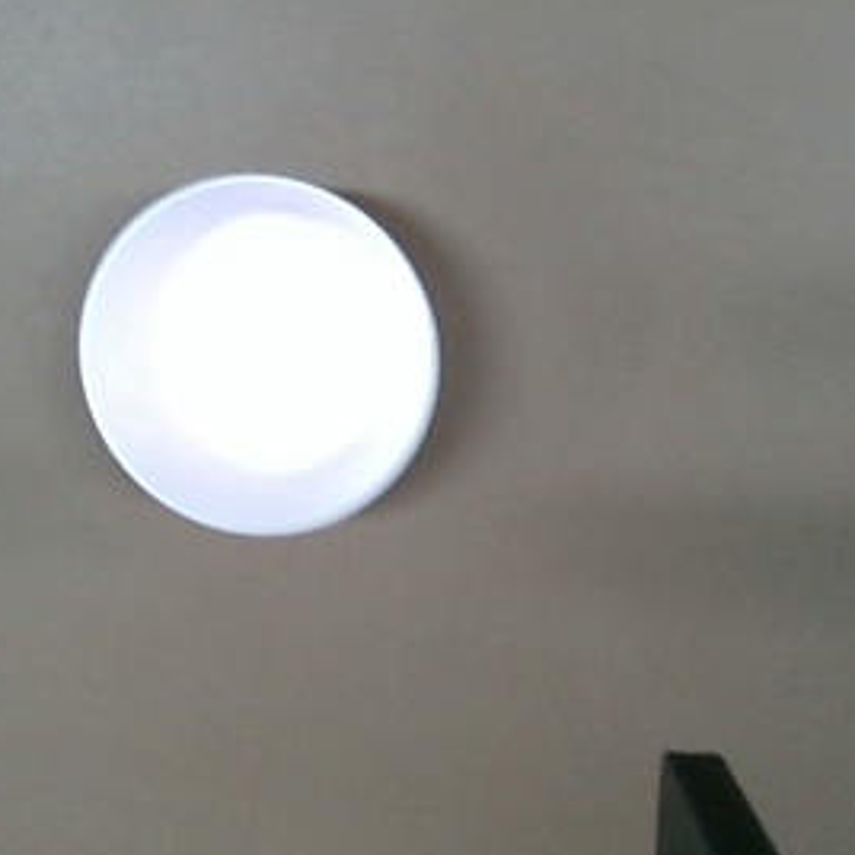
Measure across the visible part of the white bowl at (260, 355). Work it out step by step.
Real size ≈ 12.1 cm
Edges: (260, 177), (260, 534)
Size in pixels = 534 - 177 = 357 px
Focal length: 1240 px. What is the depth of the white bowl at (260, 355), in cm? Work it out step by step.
Depth = focal length · real size / size in pixels = 1240 · 12.1 / 357 = 42.0 cm
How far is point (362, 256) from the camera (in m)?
0.436
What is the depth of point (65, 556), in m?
0.474
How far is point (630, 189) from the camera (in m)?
0.431
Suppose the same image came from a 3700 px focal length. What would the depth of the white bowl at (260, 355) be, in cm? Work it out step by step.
Depth = focal length · real size / size in pixels = 3700 · 12.1 / 357 = 125.4 cm
